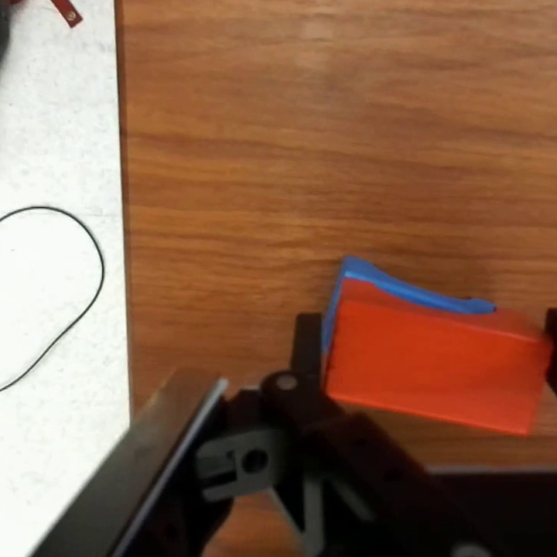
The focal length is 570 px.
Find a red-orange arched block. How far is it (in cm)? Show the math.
Location: (438, 364)
Edges: (333, 337), (545, 380)
Apparent size = √((545 - 333)² + (380 - 337)²) = 216 px
Physical size ≈ 6.0 cm
Depth = focal length × physical size / apparent size = 570 × 6.0 / 216 = 15.8 cm
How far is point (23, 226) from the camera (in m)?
1.031
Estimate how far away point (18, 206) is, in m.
1.024
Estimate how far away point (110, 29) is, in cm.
94.8
